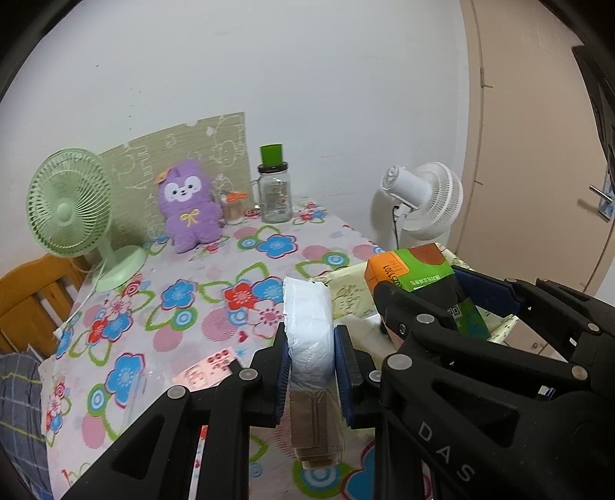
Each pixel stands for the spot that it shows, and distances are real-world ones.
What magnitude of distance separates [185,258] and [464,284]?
1.648ft

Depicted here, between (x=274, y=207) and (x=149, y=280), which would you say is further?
(x=274, y=207)

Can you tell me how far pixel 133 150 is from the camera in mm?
412

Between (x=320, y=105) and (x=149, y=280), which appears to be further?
(x=320, y=105)

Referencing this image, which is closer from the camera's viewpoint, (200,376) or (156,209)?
(200,376)

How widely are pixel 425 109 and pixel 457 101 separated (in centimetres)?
27.2

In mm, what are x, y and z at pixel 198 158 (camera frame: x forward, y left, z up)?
(513, 287, 285)

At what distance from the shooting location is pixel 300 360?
0.095 metres

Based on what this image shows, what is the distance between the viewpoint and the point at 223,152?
1.767 feet

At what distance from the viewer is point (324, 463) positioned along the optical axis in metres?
0.079

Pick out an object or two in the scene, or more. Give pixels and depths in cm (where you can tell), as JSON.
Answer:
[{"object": "soft white plastic-wrapped pack", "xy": [309, 319], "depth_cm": 10.6}, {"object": "white fan", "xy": [423, 199], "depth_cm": 68.9}, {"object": "small bottle", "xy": [233, 207], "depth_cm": 54.8}, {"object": "pink card", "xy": [207, 369], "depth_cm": 24.8}, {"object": "green desk fan", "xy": [65, 207]}, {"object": "green lid", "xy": [271, 155], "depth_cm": 47.7}]

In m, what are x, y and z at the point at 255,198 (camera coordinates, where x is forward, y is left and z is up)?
(0.648, 0.158, 0.203)

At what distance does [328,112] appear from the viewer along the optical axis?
1.954ft

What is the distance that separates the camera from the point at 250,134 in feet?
1.781

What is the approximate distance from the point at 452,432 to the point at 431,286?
0.307 feet

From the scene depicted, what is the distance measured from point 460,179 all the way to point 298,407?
1.299 metres

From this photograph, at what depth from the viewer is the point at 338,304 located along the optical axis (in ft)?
0.859

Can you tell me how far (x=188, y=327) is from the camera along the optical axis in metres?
0.311
